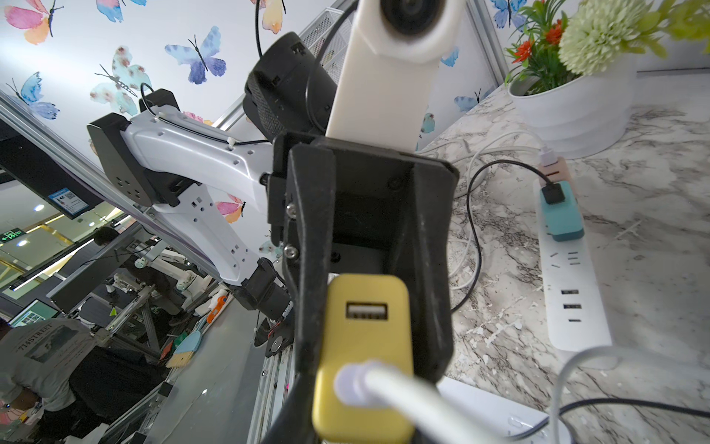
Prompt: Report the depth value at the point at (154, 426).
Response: Depth: 0.631m.

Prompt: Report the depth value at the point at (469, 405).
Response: Depth: 0.241m.

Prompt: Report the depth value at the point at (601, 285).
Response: Depth: 0.241m.

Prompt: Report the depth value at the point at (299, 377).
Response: Depth: 0.074m.

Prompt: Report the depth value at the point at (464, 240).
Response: Depth: 0.389m.

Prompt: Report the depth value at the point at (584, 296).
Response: Depth: 0.222m.

